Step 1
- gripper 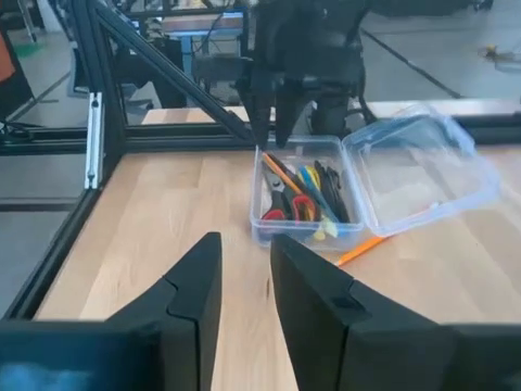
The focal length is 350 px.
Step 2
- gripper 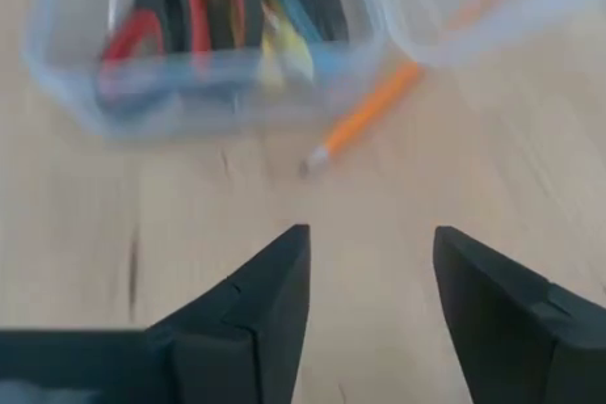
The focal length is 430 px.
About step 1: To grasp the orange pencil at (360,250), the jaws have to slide right.
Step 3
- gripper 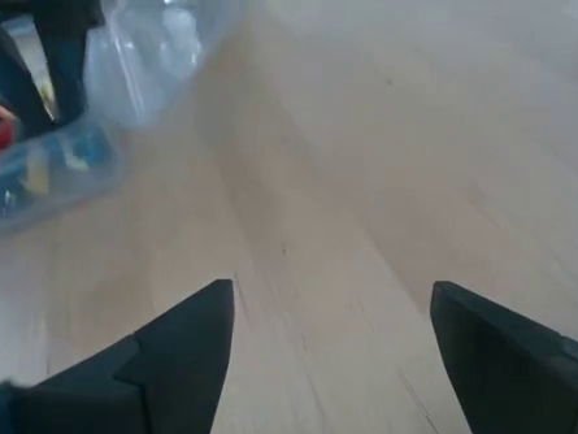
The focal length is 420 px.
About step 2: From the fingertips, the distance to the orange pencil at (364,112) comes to 8.7 cm.
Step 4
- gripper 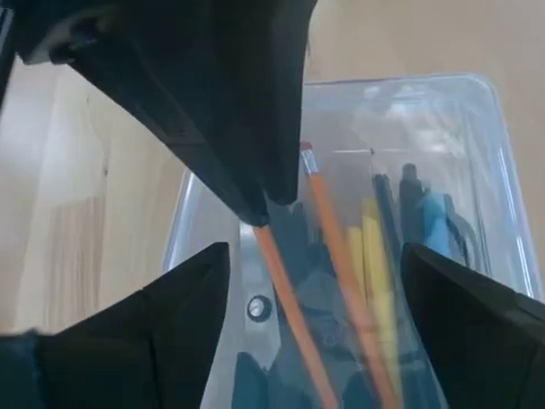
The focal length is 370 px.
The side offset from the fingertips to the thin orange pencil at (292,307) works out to 0.8 cm to the left.
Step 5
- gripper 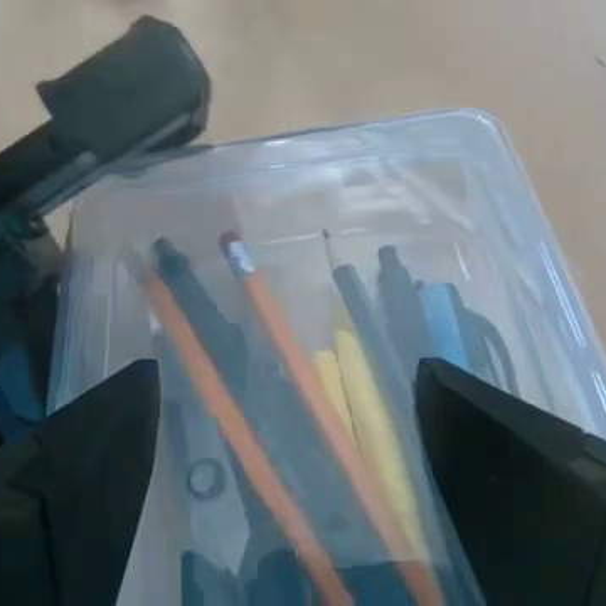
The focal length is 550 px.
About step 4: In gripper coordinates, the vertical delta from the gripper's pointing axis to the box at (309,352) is 4.5 cm down.
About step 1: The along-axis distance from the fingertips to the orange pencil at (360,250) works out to 24.7 cm.
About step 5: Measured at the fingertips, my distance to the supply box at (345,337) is 4.9 cm.
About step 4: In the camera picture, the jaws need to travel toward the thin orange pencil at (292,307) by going down.
